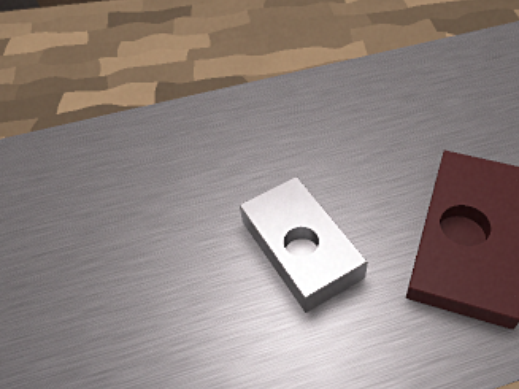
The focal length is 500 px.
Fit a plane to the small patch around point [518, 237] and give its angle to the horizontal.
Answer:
approx. 0°
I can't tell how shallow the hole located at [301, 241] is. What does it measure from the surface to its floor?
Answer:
approx. 1.1cm
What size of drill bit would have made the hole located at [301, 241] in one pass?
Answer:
approx. 1.8cm
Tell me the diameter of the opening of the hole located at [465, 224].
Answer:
approx. 2.5cm
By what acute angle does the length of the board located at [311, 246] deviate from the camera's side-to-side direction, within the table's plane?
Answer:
approx. 61°
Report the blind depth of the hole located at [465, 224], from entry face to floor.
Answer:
approx. 1.0cm
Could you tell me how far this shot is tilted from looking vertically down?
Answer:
approx. 39°
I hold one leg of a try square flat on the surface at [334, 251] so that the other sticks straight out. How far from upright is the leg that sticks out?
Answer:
approx. 0°
